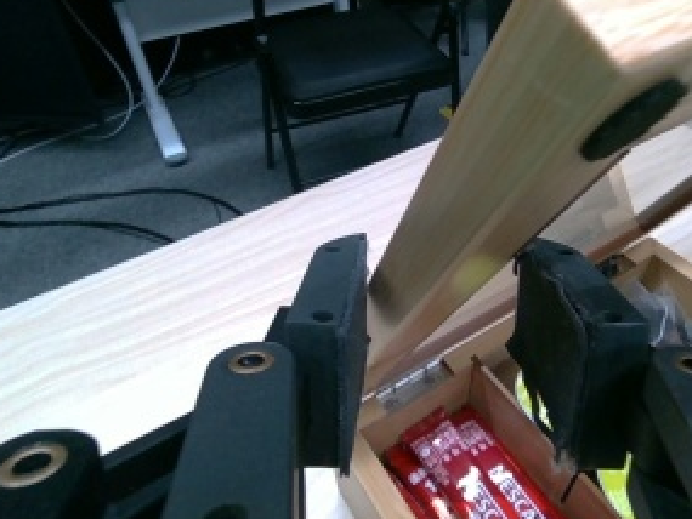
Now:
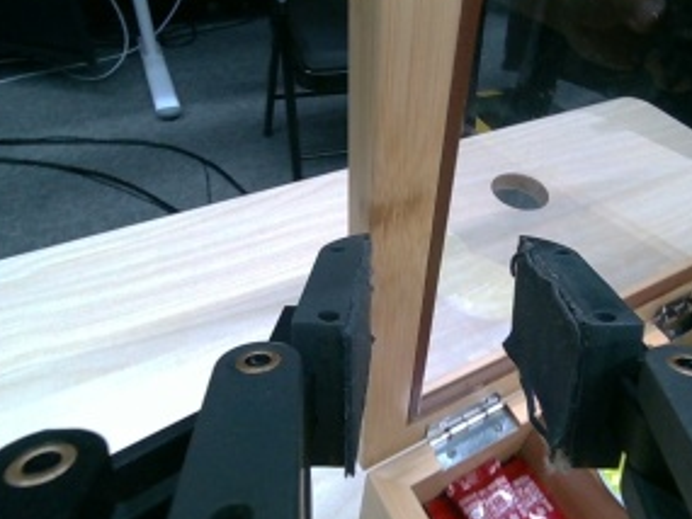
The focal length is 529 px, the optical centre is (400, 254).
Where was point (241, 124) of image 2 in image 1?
[244, 161]
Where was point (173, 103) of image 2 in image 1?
[180, 149]
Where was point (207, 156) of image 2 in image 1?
[216, 195]
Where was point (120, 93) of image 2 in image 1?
[130, 147]
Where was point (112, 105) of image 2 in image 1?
[124, 159]
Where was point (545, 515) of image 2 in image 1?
[486, 449]
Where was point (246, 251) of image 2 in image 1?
[235, 267]
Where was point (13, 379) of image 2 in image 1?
[45, 395]
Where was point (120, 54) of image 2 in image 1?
[126, 111]
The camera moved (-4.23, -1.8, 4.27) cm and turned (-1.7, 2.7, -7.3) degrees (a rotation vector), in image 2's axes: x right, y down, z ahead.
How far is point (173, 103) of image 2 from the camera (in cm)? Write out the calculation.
In image 1: (180, 149)
Lens distortion: small
Corrected for the turn = (180, 149) rotated by (1.7, -2.7, 7.3) degrees = (165, 101)
Parallax in x = 165 - 173 = -8 px, too small to triangulate
Depth: about 157.2 cm
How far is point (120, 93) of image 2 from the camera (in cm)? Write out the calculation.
In image 1: (130, 147)
Lens distortion: small
Corrected for the turn = (130, 147) rotated by (1.7, -2.7, 7.3) degrees = (113, 91)
Parallax in x = 113 - 120 = -7 px, too small to triangulate
Depth: about 164.0 cm
